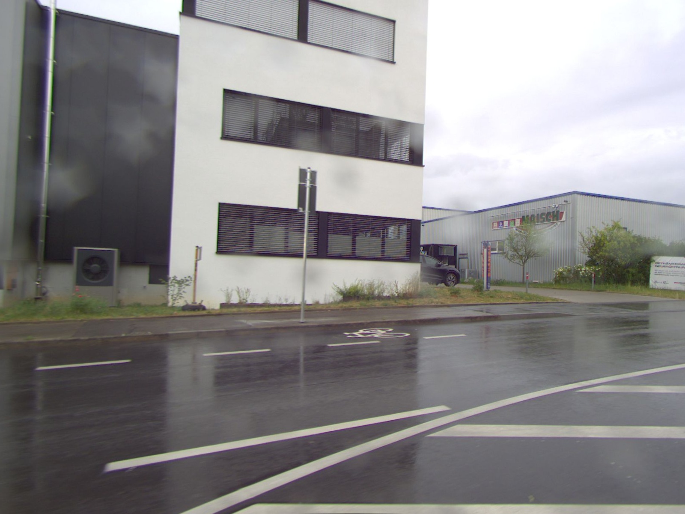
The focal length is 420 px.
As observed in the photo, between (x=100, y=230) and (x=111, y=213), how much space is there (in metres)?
0.61

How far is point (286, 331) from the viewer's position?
8511mm

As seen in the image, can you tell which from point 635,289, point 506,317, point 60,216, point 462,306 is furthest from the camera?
point 635,289

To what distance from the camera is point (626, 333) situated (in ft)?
74.0

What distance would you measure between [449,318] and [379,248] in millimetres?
6423

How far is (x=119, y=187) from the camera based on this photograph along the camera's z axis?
13695 mm

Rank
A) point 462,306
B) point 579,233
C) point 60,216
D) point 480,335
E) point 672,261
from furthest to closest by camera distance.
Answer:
point 579,233
point 672,261
point 480,335
point 60,216
point 462,306

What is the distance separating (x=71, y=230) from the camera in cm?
1322

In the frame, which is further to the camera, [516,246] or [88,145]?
[516,246]

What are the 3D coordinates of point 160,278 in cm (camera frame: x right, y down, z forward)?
(-495, 56, 1166)

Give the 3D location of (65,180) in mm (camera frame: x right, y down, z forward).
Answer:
(-8493, -2250, 13218)

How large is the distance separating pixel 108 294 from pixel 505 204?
2902 cm

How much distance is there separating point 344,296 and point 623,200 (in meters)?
25.5

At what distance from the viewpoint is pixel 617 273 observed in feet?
79.2

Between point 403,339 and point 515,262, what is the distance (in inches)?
754

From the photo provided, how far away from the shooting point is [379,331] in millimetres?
8305

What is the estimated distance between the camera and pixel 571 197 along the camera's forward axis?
89.5 feet

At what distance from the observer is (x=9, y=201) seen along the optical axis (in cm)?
1168

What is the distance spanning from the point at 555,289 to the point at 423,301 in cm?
1081

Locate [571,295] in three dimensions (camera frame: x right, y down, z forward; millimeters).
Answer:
(9427, 1524, 17058)

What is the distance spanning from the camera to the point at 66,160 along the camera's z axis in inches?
519

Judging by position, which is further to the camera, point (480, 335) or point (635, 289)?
point (635, 289)

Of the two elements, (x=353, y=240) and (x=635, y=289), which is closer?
(x=353, y=240)
